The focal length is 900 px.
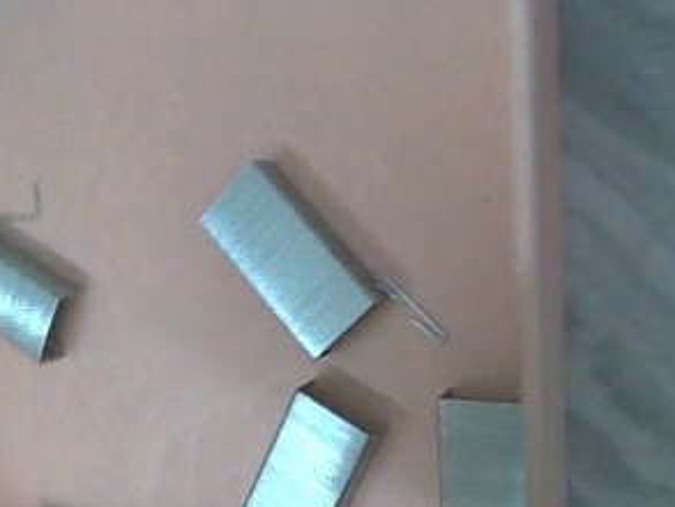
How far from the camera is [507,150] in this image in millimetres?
112

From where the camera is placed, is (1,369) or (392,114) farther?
(1,369)

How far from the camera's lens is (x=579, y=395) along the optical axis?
11.4 centimetres

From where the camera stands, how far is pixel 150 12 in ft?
0.437

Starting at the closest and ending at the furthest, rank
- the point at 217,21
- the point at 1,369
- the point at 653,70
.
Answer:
the point at 653,70
the point at 217,21
the point at 1,369

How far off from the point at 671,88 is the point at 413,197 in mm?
33

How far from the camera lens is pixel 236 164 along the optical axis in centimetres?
12.9

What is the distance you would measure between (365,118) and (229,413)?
4.8 cm

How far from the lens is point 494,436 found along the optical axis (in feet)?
0.366

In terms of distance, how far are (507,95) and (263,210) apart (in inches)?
1.42

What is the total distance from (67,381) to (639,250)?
0.304 ft

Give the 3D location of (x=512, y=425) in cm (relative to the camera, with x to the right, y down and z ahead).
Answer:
(2.2, 2.1, 11.1)

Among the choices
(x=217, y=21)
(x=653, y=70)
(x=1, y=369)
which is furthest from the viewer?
(x=1, y=369)

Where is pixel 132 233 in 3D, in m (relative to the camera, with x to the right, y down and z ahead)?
(-0.032, -0.003, 0.139)

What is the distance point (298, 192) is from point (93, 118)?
0.123ft

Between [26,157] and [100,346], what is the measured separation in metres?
0.033

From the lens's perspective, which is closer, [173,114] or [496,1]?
[496,1]

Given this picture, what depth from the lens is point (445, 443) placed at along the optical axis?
0.114 metres

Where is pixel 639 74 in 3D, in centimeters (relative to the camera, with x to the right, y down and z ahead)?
(3.5, -2.1, 10.7)

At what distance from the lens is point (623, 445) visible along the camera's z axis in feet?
0.366

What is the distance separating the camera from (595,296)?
0.366 feet

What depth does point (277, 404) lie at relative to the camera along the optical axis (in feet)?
0.428

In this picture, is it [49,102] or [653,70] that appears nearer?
[653,70]
